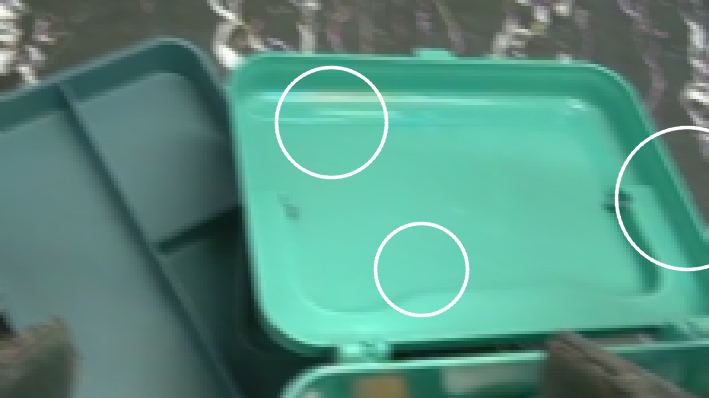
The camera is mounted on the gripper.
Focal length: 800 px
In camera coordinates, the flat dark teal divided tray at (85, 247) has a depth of 41.1 centimeters.
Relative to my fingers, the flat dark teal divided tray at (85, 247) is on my left.
